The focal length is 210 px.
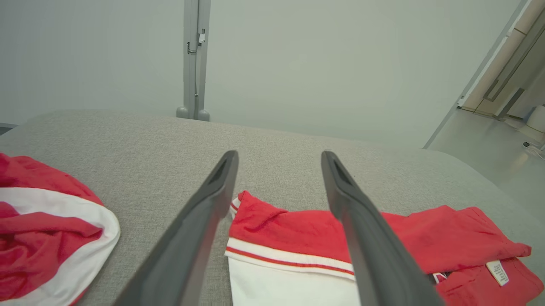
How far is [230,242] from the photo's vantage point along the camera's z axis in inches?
7.09

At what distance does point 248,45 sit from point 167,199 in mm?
501

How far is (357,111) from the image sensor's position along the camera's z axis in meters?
0.732

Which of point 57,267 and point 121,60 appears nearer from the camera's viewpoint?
point 57,267

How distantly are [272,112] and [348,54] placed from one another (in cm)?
29.5

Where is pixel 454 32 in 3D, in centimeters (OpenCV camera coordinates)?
(56.2, -35.0, 60.3)

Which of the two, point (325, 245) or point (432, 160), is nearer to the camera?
point (325, 245)

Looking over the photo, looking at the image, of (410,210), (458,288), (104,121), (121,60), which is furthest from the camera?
(121,60)

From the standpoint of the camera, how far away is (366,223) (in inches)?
2.52

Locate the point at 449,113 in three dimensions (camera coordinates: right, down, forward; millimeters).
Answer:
(676, -124, 761)

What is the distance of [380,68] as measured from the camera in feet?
2.140

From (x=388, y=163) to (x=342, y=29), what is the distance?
0.408 metres

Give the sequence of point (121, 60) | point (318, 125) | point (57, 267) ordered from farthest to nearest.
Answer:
1. point (318, 125)
2. point (121, 60)
3. point (57, 267)

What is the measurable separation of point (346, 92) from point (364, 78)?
0.229 ft

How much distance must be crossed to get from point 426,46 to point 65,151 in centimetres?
89.4

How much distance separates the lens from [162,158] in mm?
284

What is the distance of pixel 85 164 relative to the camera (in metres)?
0.249

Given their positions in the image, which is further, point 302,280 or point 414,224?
point 414,224

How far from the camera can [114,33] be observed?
524 mm

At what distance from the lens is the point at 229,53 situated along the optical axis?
23.38 inches

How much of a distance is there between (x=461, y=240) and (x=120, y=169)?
44.2 cm

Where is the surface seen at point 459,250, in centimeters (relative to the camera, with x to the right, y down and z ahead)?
(22.8, 12.7, 23.7)

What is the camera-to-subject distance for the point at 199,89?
0.644m
